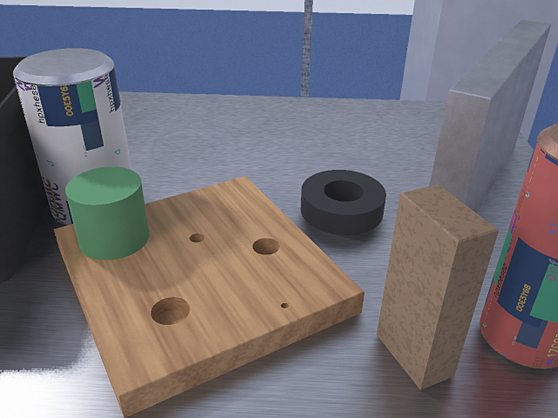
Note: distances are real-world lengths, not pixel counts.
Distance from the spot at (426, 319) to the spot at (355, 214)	140 mm
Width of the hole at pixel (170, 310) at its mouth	23 mm
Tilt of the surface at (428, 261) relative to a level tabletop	90°
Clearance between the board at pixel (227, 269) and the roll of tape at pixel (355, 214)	23 mm
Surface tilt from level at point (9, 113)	90°
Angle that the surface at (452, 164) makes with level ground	90°
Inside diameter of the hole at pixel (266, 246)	19 mm
